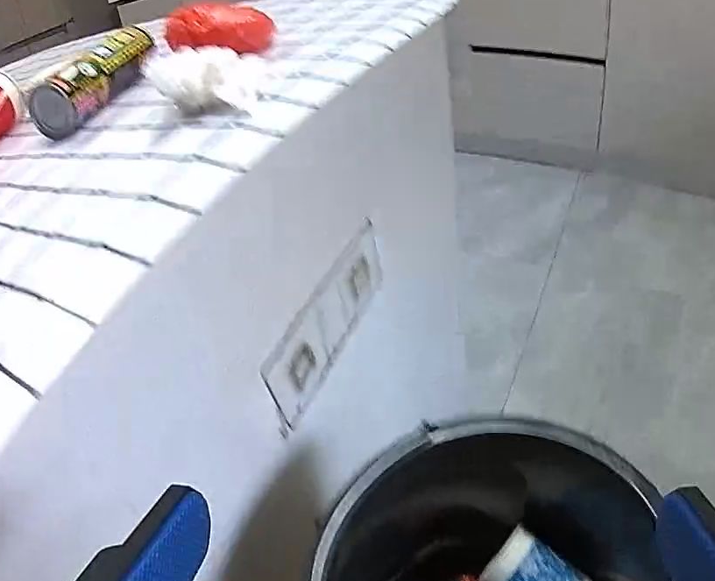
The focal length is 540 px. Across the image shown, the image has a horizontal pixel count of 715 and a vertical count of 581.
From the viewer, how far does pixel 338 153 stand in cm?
38.0

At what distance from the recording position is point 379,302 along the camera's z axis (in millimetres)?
545

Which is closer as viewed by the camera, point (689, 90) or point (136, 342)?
point (136, 342)

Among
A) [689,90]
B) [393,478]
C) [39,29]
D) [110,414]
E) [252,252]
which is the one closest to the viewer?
[110,414]

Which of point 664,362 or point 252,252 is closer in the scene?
point 252,252

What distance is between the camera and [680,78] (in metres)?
1.309

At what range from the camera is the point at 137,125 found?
1.164 ft

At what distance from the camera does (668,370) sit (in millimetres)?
1086

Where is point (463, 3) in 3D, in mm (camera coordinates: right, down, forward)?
(302, -902, 1489)

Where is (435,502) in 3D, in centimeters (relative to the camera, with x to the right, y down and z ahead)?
(5.8, 16.4, 39.0)

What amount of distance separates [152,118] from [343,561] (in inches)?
13.19

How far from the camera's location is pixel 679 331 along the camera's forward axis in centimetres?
115.7

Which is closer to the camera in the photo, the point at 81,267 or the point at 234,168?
the point at 81,267

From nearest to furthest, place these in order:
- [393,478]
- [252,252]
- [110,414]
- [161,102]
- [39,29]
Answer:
[110,414] → [252,252] → [393,478] → [161,102] → [39,29]

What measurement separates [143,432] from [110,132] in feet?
0.752

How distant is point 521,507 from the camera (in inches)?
15.61

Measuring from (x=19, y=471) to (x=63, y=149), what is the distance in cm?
27.3

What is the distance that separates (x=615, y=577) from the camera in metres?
0.337

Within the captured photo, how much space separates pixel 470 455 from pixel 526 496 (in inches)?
2.83

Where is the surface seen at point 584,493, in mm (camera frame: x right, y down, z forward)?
(161, 146, 341)

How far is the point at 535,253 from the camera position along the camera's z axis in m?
1.443

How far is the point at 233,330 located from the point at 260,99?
153 millimetres

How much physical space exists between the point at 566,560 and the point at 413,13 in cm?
51.7
